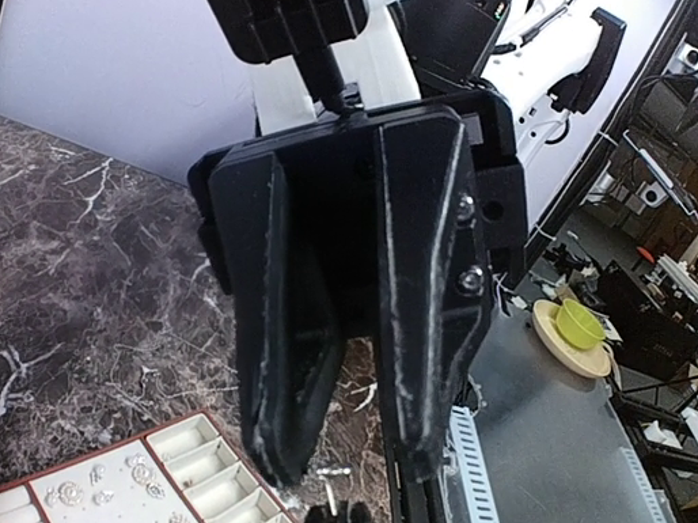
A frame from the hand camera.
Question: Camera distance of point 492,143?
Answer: I'd say 13.7 centimeters.

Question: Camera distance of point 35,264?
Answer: I'd say 38.7 centimeters.

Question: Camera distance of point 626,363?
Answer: I'd say 314.3 centimeters.

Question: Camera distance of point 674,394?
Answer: I'd say 309.4 centimeters.

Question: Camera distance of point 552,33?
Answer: I'd say 31.8 centimeters.

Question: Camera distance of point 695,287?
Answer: I'd say 390.8 centimeters.

